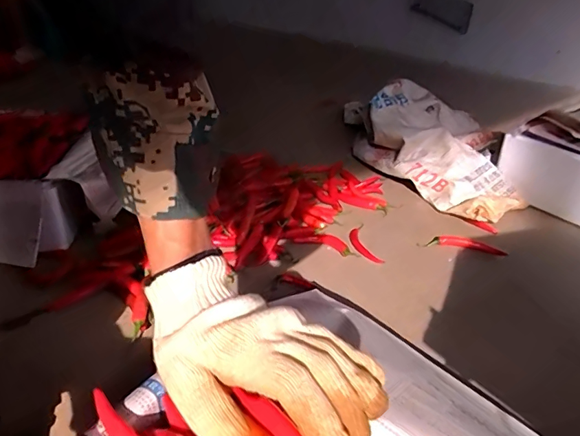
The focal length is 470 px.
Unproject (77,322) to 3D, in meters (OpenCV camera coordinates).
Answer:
(-0.326, 0.160, 0.708)

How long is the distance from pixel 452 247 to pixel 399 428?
1.983ft

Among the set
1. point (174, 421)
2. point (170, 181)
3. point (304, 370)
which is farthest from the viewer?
point (174, 421)

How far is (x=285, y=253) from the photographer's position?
0.873 m

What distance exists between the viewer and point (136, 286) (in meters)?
0.738

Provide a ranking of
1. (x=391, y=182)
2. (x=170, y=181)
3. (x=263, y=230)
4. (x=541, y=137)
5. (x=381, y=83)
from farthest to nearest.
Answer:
(x=381, y=83), (x=391, y=182), (x=541, y=137), (x=263, y=230), (x=170, y=181)

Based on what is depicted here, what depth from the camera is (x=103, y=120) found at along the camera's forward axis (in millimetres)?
351

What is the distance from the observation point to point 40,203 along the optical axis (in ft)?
2.638

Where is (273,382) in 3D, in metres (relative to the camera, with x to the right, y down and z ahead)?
(-0.011, 0.103, 0.294)

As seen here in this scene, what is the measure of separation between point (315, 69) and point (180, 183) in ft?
3.969

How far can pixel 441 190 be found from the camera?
104.8 centimetres

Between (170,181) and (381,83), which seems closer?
(170,181)

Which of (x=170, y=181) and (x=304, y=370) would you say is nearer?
(x=304, y=370)

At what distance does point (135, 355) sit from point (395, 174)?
28.26 inches

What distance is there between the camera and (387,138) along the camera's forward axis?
1165 millimetres

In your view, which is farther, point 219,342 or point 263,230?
point 263,230

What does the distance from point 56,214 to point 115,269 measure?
0.166 meters

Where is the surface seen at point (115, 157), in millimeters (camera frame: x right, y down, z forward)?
(-136, -47, 357)

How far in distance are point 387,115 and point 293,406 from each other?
1.038 m

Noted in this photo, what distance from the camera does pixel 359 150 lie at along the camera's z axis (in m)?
1.326

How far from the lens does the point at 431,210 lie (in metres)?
1.081

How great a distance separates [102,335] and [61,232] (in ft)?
0.857

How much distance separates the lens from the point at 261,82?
1.579 m
